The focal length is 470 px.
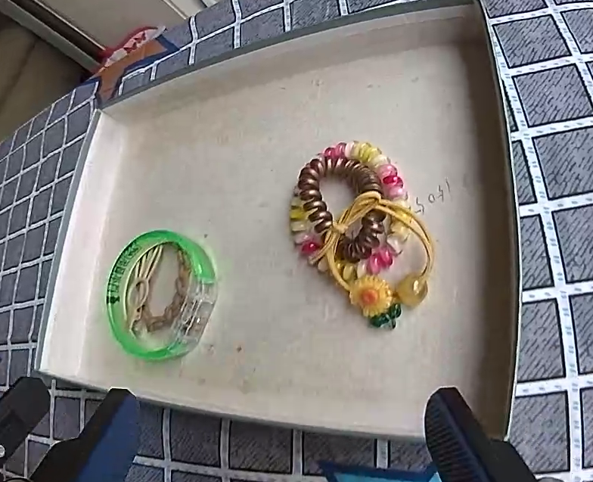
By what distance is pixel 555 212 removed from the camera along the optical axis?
186mm

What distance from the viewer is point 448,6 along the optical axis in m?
0.212

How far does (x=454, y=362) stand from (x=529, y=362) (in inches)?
1.28

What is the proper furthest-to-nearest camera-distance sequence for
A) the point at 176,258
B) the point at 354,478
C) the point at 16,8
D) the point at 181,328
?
the point at 16,8 → the point at 176,258 → the point at 181,328 → the point at 354,478

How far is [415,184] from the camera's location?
8.67 inches

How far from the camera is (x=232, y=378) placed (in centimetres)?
23.5

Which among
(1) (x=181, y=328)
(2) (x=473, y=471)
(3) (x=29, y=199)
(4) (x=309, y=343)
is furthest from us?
(3) (x=29, y=199)

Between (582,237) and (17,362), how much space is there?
0.423 meters

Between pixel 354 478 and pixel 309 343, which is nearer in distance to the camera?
pixel 354 478

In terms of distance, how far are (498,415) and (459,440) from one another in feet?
0.296

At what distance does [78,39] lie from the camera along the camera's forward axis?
1.104m

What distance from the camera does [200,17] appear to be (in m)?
0.359

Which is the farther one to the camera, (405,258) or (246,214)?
(246,214)

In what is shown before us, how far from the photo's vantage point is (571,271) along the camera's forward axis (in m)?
0.175

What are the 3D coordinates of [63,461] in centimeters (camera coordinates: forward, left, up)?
(7.8, 4.7, -4.4)

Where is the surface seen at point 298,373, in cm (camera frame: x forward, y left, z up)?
(21.9, -0.1, -6.4)

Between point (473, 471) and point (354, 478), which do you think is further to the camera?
point (354, 478)

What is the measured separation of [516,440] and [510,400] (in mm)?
36

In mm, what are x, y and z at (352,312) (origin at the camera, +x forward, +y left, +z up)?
(215, -26, -33)

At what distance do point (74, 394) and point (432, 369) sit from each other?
25.2cm

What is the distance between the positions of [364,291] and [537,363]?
8.2 centimetres

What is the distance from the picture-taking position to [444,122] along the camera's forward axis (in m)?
0.224

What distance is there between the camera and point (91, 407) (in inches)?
11.20
